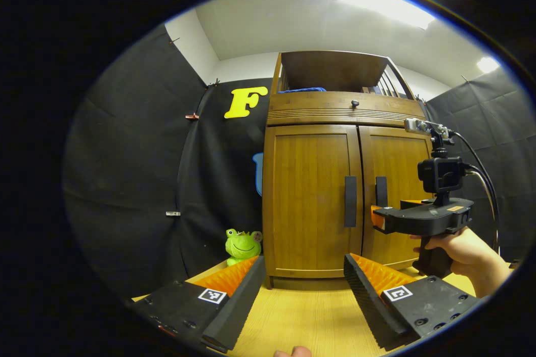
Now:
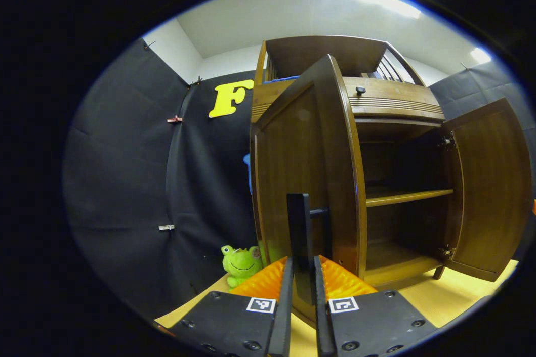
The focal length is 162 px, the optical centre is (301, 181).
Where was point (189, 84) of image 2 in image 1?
[207, 84]
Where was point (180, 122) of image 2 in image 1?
[197, 119]
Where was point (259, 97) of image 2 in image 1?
[274, 104]
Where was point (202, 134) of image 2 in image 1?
[216, 132]
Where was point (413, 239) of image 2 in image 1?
hidden
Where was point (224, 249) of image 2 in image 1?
[229, 231]
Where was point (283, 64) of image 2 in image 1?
[295, 76]
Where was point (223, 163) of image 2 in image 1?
[234, 160]
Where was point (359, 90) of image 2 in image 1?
[354, 103]
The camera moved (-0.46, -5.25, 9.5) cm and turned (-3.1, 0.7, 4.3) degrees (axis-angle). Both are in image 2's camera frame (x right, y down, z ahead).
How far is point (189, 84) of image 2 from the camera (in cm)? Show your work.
Match in image 1: (207, 84)
Lens distortion: too large to triangulate
Estimated depth ≈ 77.3 cm
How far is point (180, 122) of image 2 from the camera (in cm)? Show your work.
Match in image 1: (197, 119)
Lens distortion: too large to triangulate
Estimated depth ≈ 74.3 cm
